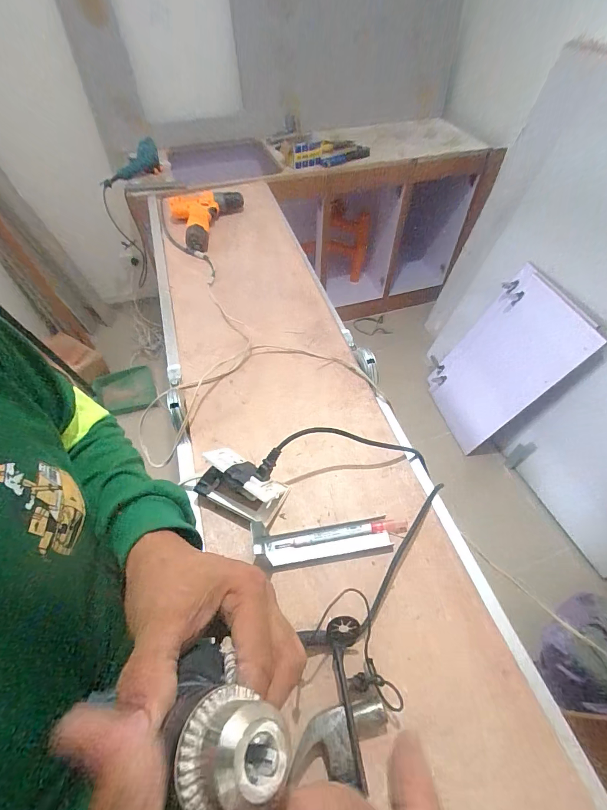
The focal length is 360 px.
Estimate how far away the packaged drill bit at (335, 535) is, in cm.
46.7
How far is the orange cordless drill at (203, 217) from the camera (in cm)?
90.9
